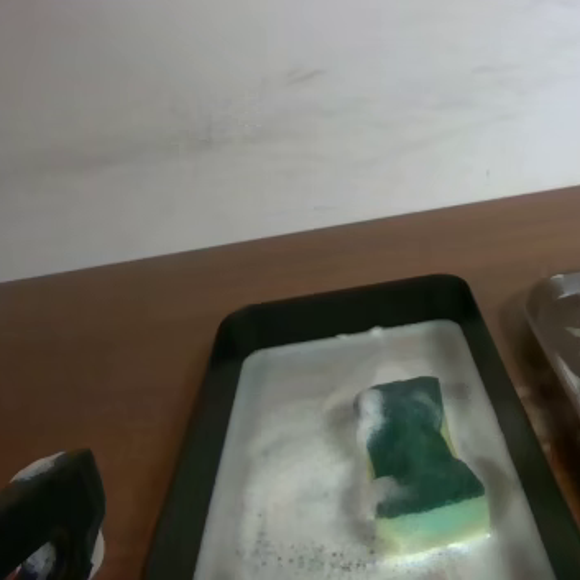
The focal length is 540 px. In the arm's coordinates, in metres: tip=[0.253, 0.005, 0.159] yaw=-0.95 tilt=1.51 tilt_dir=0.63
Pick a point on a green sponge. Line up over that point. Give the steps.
Green sponge: pixel (429, 500)
Going straight down, the gripper lands: below the picture
Error right in the picture: about 0.008 m
Error up in the picture: about 0.100 m
Picture right, in the arm's axes = (cos(yaw), sin(yaw)) = (cos(-0.95), sin(-0.95)) = (0.582, -0.813)
Picture up, in the arm's axes = (-sin(yaw), cos(yaw)) = (0.813, 0.582)
Move = error right * picture right + error up * picture up = 0.008 * (0.582, -0.813) + 0.100 * (0.813, 0.582) = (0.086, 0.052) m
Goal = tip + move = (0.253, 0.005) + (0.086, 0.052) = (0.339, 0.057) m
Length of the move = sqrt(0.086^2 + 0.052^2) = 0.100 m
Lined up before the move (within 0.02 m)? 0.100 >= 0.02, so no
